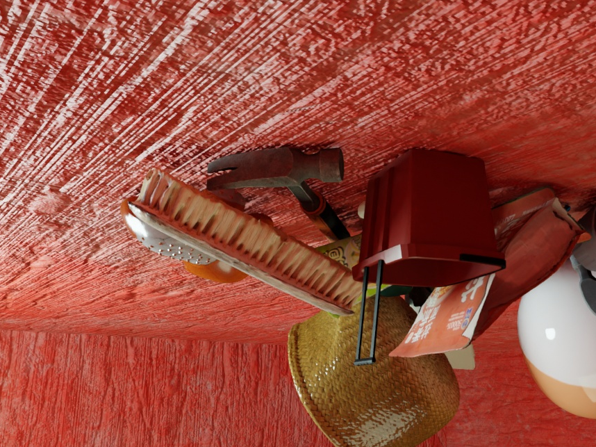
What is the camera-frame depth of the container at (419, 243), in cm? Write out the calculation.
Edges: (374, 174), (373, 362)
True size across the line of sight ≈ 18.8 cm
Size in pixels = √((374 − 373)² + (362 − 174)²) = 188 px
Focal length ≈ 640 px
Depth = focal length × true size / size in pixels = 640 × 18.8 / 188 = 64.0 cm
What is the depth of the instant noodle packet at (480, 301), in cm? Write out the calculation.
Edges: (390, 356), (563, 205)
True size across the line of sight ≈ 26.2 cm
Size in pixels = √((563 − 390)² + (356 − 205)²) = 230 px
Depth = focal length × true size / size in pixels = 640 × 26.2 / 230 = 72.9 cm
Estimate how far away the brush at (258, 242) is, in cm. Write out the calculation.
Edges: (139, 192), (358, 297)
True size across the line of sight ≈ 25.5 cm
Size in pixels = √((358 − 139)² + (297 − 192)²) = 243 px
Depth = focal length × true size / size in pixels = 640 × 25.5 / 243 = 67.2 cm
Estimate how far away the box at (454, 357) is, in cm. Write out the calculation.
Edges: (408, 295), (458, 369)
True size across the line of sight ≈ 17.9 cm
Size in pixels = √((458 − 408)² + (369 − 295)²) = 89 px
Depth = focal length × true size / size in pixels = 640 × 17.9 / 89 = 128.7 cm
